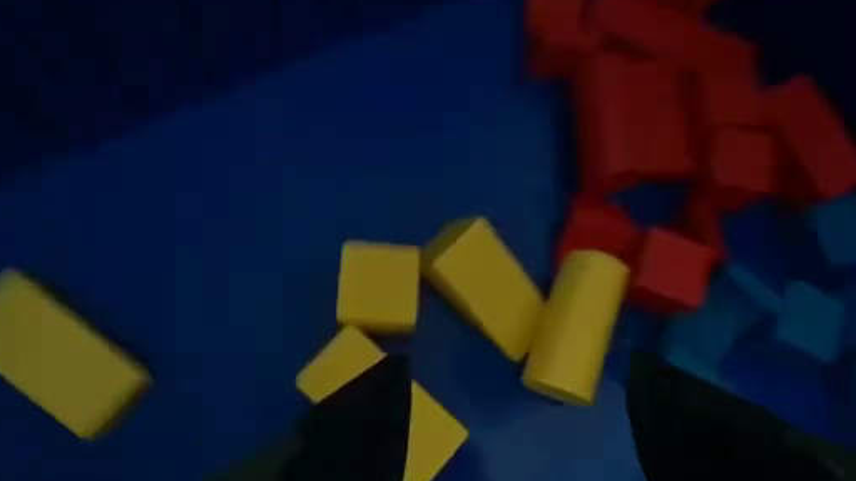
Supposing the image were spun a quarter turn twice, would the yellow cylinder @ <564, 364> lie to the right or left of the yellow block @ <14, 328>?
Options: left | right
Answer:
left
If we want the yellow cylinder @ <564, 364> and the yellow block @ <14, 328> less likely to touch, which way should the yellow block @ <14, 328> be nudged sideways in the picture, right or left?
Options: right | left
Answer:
left
